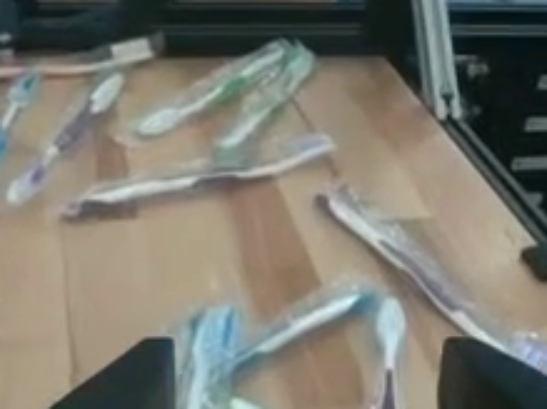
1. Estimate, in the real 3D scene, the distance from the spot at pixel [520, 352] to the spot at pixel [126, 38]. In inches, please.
15.7
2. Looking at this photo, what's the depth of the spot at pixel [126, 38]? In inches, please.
25.1
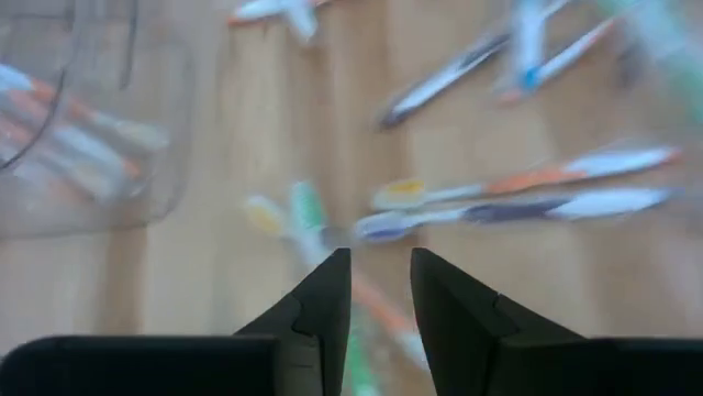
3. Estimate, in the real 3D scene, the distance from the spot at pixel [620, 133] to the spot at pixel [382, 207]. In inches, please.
6.1
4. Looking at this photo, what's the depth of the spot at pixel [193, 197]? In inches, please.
9.1
